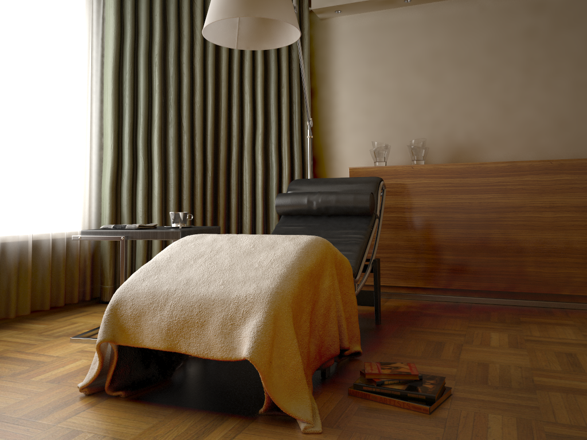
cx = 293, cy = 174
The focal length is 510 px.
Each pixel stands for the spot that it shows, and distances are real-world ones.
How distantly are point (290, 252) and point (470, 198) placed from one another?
6.27 ft

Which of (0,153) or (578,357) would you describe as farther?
(0,153)

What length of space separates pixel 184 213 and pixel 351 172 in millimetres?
1392

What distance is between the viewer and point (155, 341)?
156 centimetres

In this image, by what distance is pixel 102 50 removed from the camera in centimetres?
344

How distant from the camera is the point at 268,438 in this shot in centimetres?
136

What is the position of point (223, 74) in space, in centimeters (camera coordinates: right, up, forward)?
(-51, 73, 370)

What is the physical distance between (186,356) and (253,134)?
2.07m

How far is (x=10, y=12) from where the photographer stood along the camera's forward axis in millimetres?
2804

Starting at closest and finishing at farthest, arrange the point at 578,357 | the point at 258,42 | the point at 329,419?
1. the point at 329,419
2. the point at 578,357
3. the point at 258,42

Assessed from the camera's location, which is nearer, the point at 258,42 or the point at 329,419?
the point at 329,419

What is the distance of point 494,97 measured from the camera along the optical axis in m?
3.65

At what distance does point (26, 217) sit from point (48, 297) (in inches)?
19.1

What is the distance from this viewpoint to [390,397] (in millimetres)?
1585

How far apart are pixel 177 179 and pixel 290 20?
5.43 feet

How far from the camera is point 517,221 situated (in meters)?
3.15

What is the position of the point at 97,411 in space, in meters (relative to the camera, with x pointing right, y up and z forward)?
(-0.60, -0.73, 1.55)

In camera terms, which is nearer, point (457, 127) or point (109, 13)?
point (109, 13)

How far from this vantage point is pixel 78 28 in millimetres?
3238

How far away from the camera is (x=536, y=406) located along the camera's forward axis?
1563 millimetres

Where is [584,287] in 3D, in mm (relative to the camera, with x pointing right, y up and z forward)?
(1722, -667, 2992)

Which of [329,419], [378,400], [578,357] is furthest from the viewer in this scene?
[578,357]

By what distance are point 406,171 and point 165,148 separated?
5.42 ft
